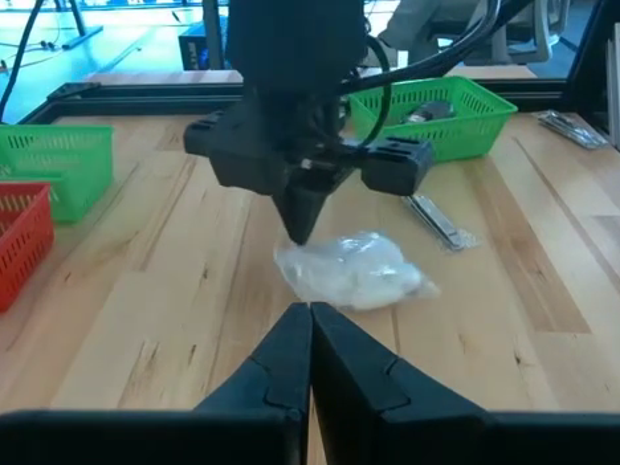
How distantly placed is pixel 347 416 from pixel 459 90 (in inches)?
21.06

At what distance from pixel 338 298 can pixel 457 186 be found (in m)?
0.213

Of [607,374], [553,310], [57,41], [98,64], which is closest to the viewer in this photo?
[607,374]

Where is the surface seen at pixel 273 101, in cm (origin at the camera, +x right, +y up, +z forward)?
(-2.3, 8.1, 26.3)

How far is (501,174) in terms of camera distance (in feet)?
1.542

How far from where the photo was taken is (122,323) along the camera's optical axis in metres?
0.307

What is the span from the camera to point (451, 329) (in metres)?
0.308

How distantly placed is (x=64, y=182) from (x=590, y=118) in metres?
0.614

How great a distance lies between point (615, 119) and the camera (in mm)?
515

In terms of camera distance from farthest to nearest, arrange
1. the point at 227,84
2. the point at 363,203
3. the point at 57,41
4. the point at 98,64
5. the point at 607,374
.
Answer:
1. the point at 57,41
2. the point at 98,64
3. the point at 227,84
4. the point at 363,203
5. the point at 607,374

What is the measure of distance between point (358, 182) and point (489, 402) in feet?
0.835

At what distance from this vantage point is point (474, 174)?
0.470m

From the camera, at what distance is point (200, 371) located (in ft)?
0.908

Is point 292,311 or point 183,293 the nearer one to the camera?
point 292,311

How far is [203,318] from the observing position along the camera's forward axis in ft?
1.026

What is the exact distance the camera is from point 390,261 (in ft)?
1.071

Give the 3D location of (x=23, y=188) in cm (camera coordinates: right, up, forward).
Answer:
(-25.2, 3.9, 35.6)

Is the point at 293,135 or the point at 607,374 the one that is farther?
the point at 607,374

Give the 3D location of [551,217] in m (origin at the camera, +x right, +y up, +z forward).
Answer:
(0.220, 0.013, 0.408)

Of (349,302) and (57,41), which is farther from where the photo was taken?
(57,41)

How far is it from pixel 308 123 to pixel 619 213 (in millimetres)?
328

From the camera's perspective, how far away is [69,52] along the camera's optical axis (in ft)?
11.521

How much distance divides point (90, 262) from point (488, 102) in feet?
1.453
